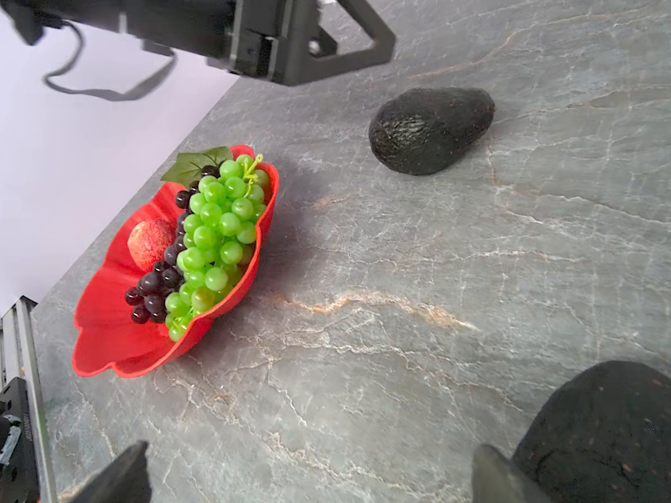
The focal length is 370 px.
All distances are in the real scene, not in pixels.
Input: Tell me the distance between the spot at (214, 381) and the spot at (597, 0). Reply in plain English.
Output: The spot at (214, 381) and the spot at (597, 0) sit about 44.4cm from each other.
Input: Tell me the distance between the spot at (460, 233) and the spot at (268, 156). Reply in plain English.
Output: The spot at (460, 233) and the spot at (268, 156) sit about 28.1cm from each other.
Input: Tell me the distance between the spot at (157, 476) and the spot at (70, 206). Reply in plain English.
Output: The spot at (157, 476) and the spot at (70, 206) sit about 51.8cm from each other.
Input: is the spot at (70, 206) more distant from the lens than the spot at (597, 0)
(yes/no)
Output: Yes
